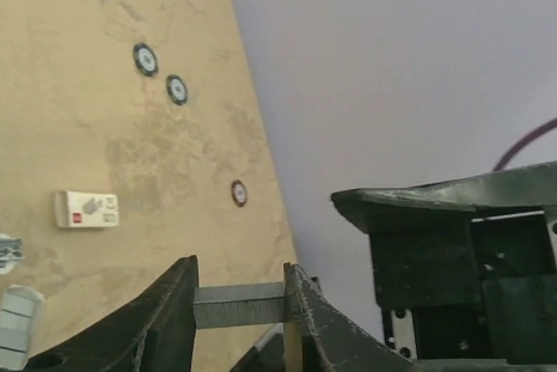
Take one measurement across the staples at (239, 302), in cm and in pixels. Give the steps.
Real size ≈ 1.3 cm
Edge pixels: (238, 285), (241, 326)
Size in pixels = sqrt((241 - 238)^2 + (326 - 285)^2) = 41 px
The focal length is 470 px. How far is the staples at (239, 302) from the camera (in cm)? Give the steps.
Depth = focal length * real size / size in pixels = 470 * 1.3 / 41 = 14.9 cm
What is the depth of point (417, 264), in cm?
22.6
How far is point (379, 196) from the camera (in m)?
0.177
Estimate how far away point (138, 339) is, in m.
0.083
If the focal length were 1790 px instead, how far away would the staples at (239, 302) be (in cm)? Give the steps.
Depth = focal length * real size / size in pixels = 1790 * 1.3 / 41 = 56.8 cm
